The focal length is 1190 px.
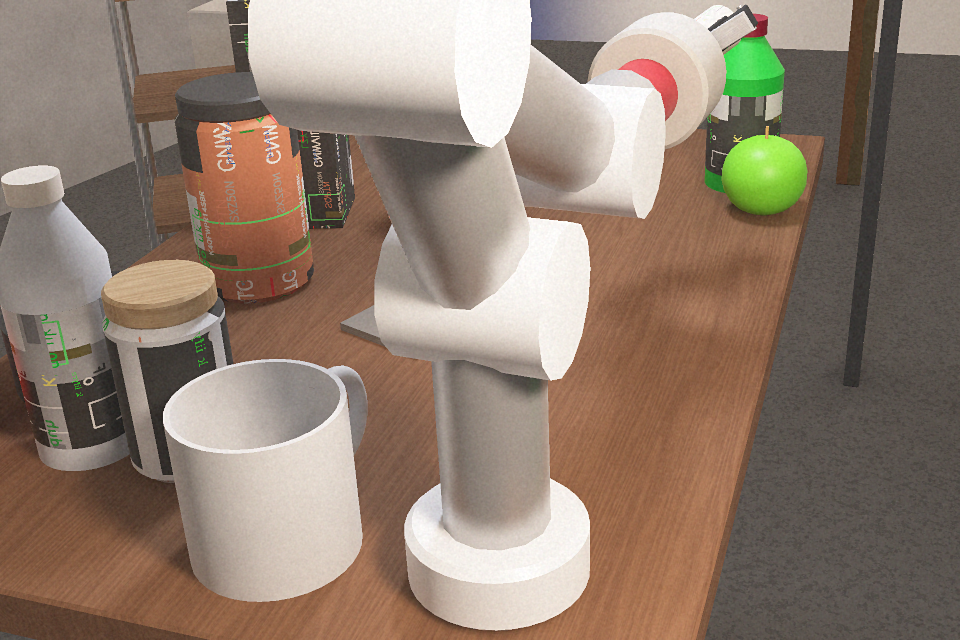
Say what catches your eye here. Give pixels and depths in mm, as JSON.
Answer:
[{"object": "bottle", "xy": [58, 324], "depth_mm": 643}, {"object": "jar", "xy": [160, 347], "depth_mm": 623}]

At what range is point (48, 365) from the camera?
2.144 feet

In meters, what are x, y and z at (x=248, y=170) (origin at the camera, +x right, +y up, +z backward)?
(-0.161, 0.104, -0.823)

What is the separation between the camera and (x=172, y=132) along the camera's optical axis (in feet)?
13.837

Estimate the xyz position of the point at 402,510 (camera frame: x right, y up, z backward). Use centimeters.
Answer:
(-4.2, -10.2, -63.7)

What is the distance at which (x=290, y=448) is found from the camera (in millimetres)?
543

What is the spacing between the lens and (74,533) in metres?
0.632

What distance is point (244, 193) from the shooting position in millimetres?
829

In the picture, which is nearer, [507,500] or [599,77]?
[507,500]

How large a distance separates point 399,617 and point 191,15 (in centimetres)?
237.9

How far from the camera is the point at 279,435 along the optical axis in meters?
0.633

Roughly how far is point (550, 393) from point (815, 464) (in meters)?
1.675

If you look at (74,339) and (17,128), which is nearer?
(74,339)

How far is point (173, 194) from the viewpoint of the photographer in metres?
2.092

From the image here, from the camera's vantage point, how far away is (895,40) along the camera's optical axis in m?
2.192

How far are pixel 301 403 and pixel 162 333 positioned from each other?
0.269 feet

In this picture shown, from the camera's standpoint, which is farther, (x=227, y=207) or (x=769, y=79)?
(x=769, y=79)

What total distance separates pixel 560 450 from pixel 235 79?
374 mm
